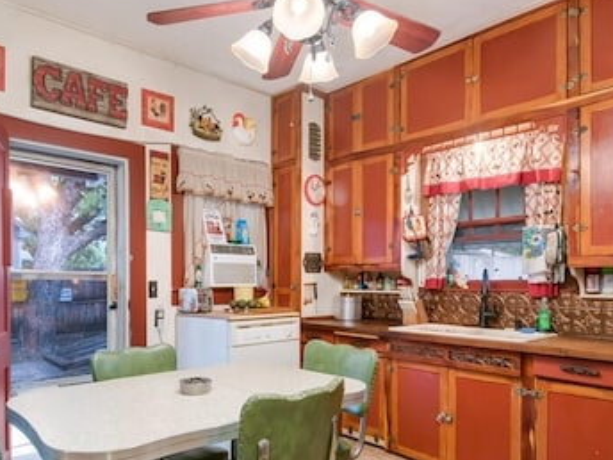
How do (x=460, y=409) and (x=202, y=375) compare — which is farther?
(x=460, y=409)

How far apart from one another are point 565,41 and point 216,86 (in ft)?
7.88

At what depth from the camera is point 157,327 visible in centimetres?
338

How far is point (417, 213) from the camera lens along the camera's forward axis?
3.68 meters

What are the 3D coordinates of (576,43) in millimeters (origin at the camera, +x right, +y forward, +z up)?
(1506, 3015, 1041)

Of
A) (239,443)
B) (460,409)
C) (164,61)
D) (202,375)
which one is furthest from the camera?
(164,61)

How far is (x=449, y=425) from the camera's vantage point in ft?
9.65

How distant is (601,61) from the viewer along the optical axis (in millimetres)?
2927

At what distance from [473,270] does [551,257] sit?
679 millimetres

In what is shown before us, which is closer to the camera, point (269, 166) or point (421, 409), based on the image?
point (421, 409)

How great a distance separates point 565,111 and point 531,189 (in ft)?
1.56

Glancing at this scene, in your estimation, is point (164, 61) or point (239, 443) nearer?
point (239, 443)

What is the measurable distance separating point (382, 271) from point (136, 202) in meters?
2.12

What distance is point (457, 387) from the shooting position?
9.63 ft

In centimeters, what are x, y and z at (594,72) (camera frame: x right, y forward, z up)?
(157, 295, 86)

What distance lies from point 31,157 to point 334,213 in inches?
95.7

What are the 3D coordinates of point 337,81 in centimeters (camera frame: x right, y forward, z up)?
(22, 407, 121)

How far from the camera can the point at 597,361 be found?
2.47 m

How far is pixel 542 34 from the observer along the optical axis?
124 inches

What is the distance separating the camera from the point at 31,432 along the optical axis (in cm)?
124

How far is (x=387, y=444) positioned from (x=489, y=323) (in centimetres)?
111

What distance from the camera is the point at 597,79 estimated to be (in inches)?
115

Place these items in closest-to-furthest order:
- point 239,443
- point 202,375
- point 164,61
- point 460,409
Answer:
point 239,443 < point 202,375 < point 460,409 < point 164,61
